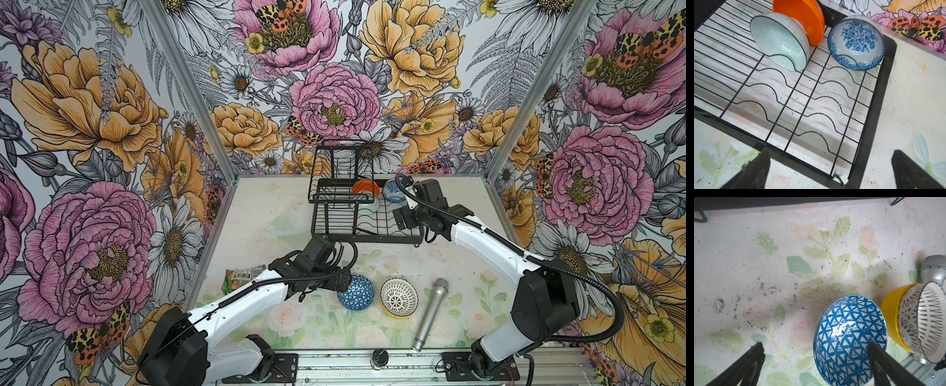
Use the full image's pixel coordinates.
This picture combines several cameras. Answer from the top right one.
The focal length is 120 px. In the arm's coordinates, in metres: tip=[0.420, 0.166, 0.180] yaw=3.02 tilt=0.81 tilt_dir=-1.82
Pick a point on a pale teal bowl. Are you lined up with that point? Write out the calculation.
Pale teal bowl: pixel (780, 39)
Spot straight below the gripper: (819, 142)
Gap right in the image ~ -0.088 m
Gap up in the image ~ 0.192 m
Image right, in the arm's axes = (cos(yaw), sin(yaw)) = (cos(3.02), sin(3.02)) = (-0.993, 0.121)
Image up, in the arm's axes = (-sin(yaw), cos(yaw)) = (-0.121, -0.993)
Move = gap right * image right + gap up * image up = -0.088 * (-0.993, 0.121) + 0.192 * (-0.121, -0.993) = (0.064, -0.201) m
Goal = tip + move = (0.420, 0.166) + (0.064, -0.201) = (0.484, -0.035) m
Distance to move = sqrt(0.064**2 + (-0.201)**2) = 0.211 m
Lined up (within 0.02 m)? 0.211 >= 0.02, so no
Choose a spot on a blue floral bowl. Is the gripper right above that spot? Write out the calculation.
Blue floral bowl: pixel (857, 44)
Spot straight below the gripper: (819, 142)
Gap right in the image ~ 0.084 m
Gap up in the image ~ 0.202 m
Image right, in the arm's axes = (cos(yaw), sin(yaw)) = (cos(3.02), sin(3.02)) = (-0.993, 0.121)
Image up, in the arm's axes = (-sin(yaw), cos(yaw)) = (-0.121, -0.993)
Move = gap right * image right + gap up * image up = 0.084 * (-0.993, 0.121) + 0.202 * (-0.121, -0.993) = (-0.108, -0.190) m
Goal = tip + move = (0.420, 0.166) + (-0.108, -0.190) = (0.312, -0.024) m
Distance to move = sqrt((-0.108)**2 + (-0.190)**2) = 0.219 m
Lined up (within 0.02 m)? 0.219 >= 0.02, so no
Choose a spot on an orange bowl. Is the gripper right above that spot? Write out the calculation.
Orange bowl: pixel (799, 12)
Spot straight below the gripper: (819, 142)
Gap right in the image ~ -0.049 m
Gap up in the image ~ 0.239 m
Image right, in the arm's axes = (cos(yaw), sin(yaw)) = (cos(3.02), sin(3.02)) = (-0.993, 0.121)
Image up, in the arm's axes = (-sin(yaw), cos(yaw)) = (-0.121, -0.993)
Move = gap right * image right + gap up * image up = -0.049 * (-0.993, 0.121) + 0.239 * (-0.121, -0.993) = (0.020, -0.243) m
Goal = tip + move = (0.420, 0.166) + (0.020, -0.243) = (0.440, -0.077) m
Distance to move = sqrt(0.020**2 + (-0.243)**2) = 0.244 m
Lined up (within 0.02 m)? 0.244 >= 0.02, so no
